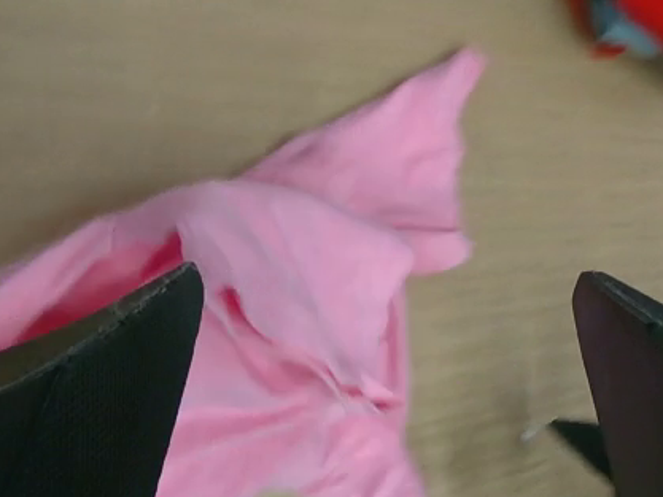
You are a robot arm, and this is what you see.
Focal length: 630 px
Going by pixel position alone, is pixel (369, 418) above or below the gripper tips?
below
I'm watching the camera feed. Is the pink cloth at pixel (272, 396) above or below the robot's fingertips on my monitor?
below
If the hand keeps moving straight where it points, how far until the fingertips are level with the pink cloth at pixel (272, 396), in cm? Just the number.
9.1
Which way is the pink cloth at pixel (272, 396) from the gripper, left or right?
left
